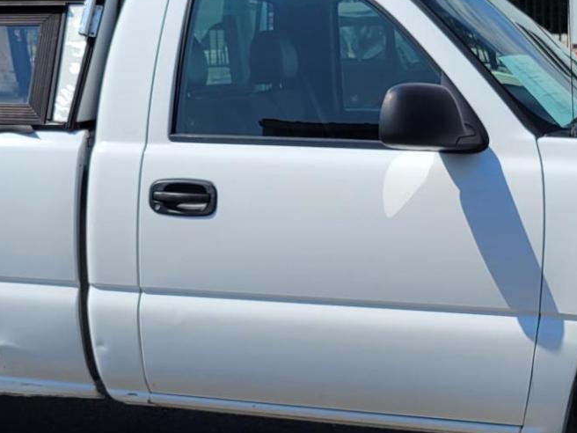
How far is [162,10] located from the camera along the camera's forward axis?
4257mm

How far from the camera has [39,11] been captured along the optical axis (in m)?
4.40

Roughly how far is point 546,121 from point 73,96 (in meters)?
1.48

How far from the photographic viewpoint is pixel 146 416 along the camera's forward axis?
5657 mm

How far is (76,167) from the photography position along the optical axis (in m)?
4.19

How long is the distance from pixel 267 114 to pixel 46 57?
2.55 feet

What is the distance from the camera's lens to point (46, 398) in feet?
19.3

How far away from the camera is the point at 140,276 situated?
4.17 m

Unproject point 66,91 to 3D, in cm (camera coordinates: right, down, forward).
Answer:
(-71, -40, 429)

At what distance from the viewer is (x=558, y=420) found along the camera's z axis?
12.9ft

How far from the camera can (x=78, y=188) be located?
4.19 m

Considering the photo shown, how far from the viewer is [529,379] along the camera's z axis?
12.8 feet

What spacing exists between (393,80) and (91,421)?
2269 millimetres

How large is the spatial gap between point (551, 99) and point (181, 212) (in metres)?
1.18

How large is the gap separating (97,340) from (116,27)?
0.99m

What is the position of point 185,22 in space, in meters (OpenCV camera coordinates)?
(-0.33, -0.61, 4.24)

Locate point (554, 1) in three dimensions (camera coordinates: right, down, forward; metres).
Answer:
(3.15, -2.55, 15.98)

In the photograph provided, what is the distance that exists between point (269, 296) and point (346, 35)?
84cm
